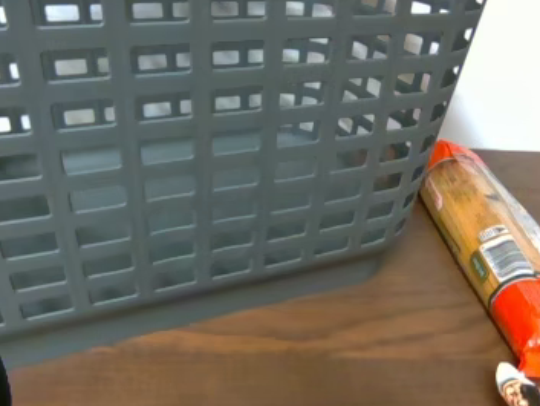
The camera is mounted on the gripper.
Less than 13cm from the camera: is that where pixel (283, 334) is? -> nope
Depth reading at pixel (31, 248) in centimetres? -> 25.4cm
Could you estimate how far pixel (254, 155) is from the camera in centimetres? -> 26.8cm
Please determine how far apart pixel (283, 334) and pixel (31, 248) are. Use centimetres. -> 16.8cm
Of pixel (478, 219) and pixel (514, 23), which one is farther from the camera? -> pixel (514, 23)
